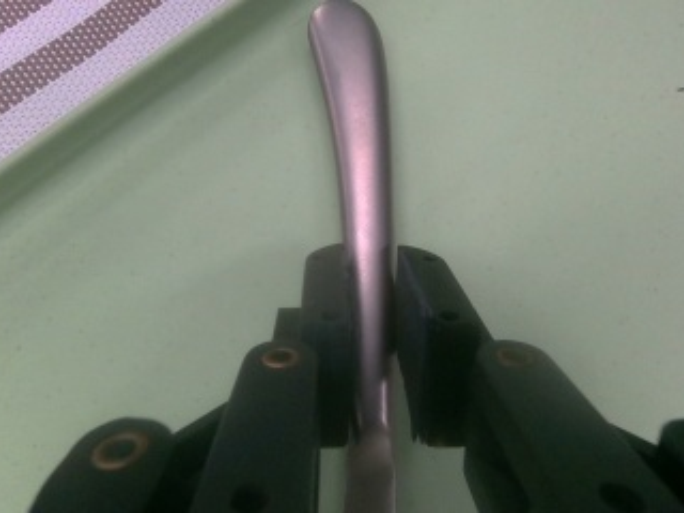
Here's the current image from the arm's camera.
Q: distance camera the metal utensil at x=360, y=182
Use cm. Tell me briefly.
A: 10 cm, roughly.
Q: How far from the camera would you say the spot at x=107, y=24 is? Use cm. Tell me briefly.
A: About 13 cm.
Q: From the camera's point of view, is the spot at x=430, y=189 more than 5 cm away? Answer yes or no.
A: Yes.
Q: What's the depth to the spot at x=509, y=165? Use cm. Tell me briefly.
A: Somewhere near 13 cm.
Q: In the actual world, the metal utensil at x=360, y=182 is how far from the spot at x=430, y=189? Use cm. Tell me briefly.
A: roughly 3 cm
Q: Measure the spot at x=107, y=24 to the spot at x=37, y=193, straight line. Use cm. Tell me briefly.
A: Approximately 5 cm.
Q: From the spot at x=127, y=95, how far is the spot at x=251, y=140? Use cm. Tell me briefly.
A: About 3 cm, straight-line.
